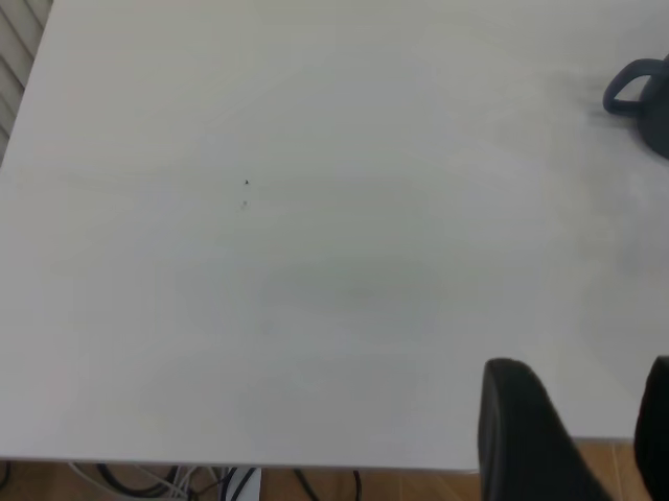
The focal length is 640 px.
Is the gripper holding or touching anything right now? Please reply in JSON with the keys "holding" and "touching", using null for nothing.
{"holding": null, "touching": null}
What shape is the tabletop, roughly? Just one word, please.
Rectangular
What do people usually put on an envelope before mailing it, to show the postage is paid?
A stamp
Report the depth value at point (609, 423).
0.464 metres
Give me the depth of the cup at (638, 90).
0.594 metres
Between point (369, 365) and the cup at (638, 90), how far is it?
0.362 metres
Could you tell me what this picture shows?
A mostly bare white table seen from above, with part of a dark mug at the upper right, dark gripper fingers at the lower right, and cables on a wooden-looking floor below.
